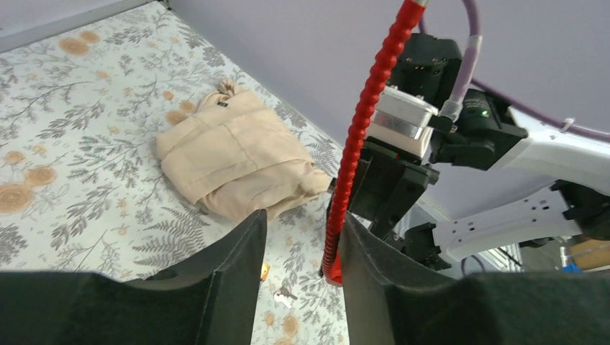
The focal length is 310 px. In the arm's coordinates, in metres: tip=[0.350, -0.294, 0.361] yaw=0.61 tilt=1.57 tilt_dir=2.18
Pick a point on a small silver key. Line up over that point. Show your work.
Small silver key: at (285, 296)
Going straight down, the gripper lands: below the picture
Error right in the picture ≈ 0.173 m
Error up in the picture ≈ 0.092 m
Picture right, in the arm's axes = (cos(yaw), sin(yaw)) = (cos(0.61), sin(0.61)) = (0.820, 0.573)
Picture up, in the arm's axes = (-sin(yaw), cos(yaw)) = (-0.573, 0.820)
Move = error right · picture right + error up · picture up = 0.173 · (0.820, 0.573) + 0.092 · (-0.573, 0.820) = (0.089, 0.175) m
Goal = tip + move = (0.350, -0.294) + (0.089, 0.175) = (0.439, -0.119) m
Distance to move = √(0.089² + 0.175²) = 0.196 m
Lined up to begin with (within 0.02 m)? 0.196 ≥ 0.02, so no
